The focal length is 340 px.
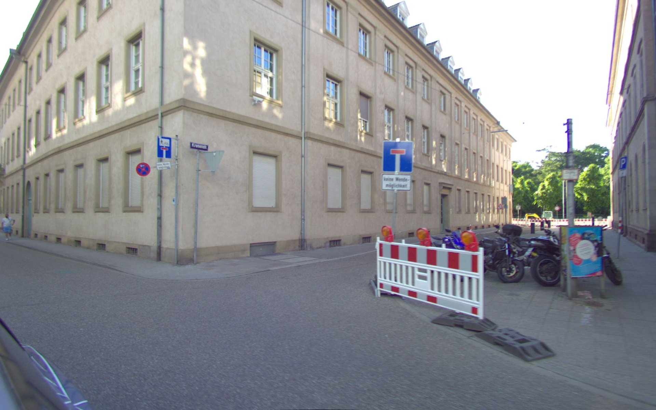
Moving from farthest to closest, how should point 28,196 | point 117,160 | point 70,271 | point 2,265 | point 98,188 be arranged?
point 28,196
point 98,188
point 117,160
point 2,265
point 70,271

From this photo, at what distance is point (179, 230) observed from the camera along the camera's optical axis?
1041cm

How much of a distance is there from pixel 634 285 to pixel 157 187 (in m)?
12.7

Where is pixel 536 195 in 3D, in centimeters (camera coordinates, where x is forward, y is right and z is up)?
(7272, 4561, 166)

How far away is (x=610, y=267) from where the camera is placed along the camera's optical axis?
19.5ft

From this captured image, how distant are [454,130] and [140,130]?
1040 inches

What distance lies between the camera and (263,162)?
13.3 meters

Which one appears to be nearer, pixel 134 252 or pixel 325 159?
pixel 134 252

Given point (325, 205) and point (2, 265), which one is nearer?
point (2, 265)

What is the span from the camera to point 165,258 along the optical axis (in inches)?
428

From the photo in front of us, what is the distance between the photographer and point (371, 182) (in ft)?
62.7

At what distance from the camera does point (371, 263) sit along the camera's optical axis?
11.4 meters

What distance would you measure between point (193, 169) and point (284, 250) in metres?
4.90

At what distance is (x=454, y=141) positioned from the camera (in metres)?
30.8

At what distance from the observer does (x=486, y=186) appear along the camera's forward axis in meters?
39.1

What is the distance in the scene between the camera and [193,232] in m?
10.7

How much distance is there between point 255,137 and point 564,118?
31.4 feet

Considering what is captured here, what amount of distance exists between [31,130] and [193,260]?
2279 cm

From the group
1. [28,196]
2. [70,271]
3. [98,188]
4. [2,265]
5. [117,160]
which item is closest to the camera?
[70,271]

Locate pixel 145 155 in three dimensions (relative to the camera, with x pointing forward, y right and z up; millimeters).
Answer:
(11988, -6245, 1642)

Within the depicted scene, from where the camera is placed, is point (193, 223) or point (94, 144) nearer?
point (193, 223)

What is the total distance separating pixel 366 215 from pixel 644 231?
12580 mm

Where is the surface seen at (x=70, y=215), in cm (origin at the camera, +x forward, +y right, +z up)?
(1674, -1237, -56)
